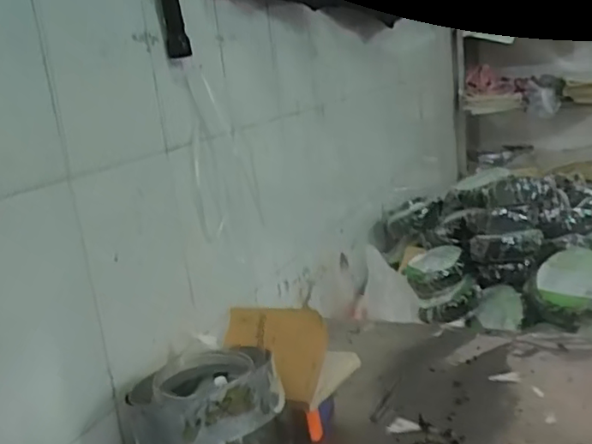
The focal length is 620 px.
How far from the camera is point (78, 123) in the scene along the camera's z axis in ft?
2.529

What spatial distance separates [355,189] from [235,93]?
0.705 m

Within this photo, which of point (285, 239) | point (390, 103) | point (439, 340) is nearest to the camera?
point (439, 340)

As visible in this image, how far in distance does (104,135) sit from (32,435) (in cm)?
37.8

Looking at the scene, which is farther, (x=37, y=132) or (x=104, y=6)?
(x=104, y=6)

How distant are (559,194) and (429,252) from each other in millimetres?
361

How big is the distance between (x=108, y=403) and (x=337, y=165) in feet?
3.189

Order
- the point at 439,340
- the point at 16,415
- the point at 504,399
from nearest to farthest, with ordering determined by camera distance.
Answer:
the point at 16,415, the point at 504,399, the point at 439,340

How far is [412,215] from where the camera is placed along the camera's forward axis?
1.702 m

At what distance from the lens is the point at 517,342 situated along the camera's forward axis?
1083 millimetres

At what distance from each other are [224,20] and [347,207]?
2.306ft

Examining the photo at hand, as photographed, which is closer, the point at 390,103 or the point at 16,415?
the point at 16,415

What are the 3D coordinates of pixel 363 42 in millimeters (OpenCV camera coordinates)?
(197, -523, 1791)

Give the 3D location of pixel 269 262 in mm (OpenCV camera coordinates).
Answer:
(-52, 79, 1200)

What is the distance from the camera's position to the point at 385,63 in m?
2.011

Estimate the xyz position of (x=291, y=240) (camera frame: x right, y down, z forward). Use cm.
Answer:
(-0.9, 3.9, 129.6)

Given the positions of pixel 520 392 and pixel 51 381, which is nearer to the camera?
pixel 51 381

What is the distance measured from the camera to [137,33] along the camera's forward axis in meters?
0.864

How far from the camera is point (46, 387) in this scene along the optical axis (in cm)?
72.5

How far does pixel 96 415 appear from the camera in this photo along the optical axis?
0.774 meters

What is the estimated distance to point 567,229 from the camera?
1.627 metres

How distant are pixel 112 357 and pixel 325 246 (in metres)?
0.770

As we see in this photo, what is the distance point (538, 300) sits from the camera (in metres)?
1.418
